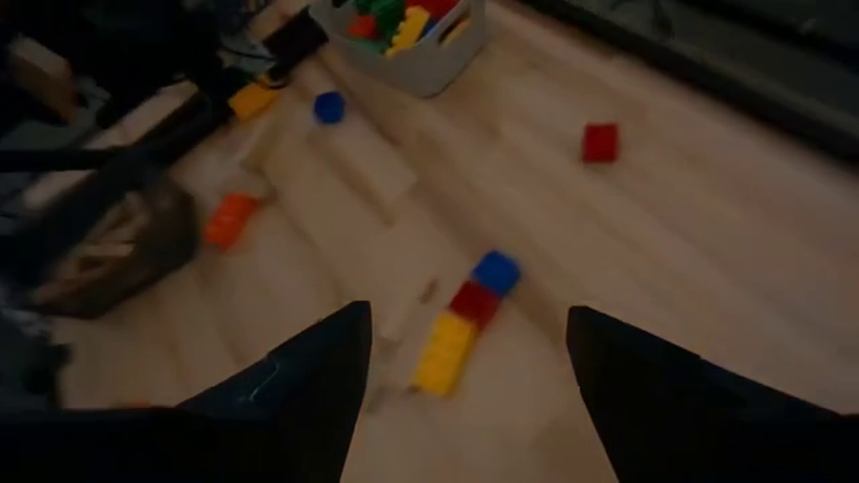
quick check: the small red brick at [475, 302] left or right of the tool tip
right
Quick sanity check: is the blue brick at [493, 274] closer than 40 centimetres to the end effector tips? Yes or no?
yes
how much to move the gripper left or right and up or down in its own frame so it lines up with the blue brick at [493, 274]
right 4 centimetres; down 10 centimetres
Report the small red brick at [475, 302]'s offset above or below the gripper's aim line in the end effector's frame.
down 12 centimetres
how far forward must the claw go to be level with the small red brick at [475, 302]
24 centimetres
